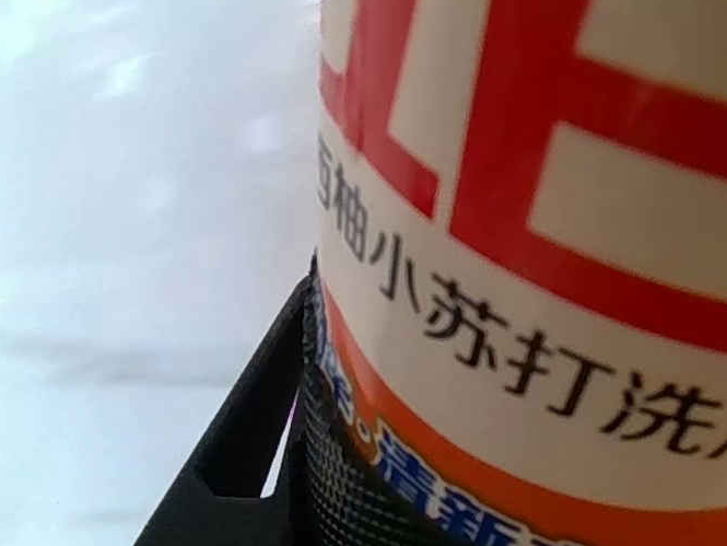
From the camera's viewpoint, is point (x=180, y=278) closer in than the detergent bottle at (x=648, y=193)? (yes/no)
No.
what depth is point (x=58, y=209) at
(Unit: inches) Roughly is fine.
13
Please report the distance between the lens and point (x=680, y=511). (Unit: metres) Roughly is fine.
0.06
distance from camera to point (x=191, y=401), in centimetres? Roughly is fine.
39
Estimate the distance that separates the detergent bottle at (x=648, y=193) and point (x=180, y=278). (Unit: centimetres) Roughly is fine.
32
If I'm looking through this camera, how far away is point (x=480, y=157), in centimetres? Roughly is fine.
5
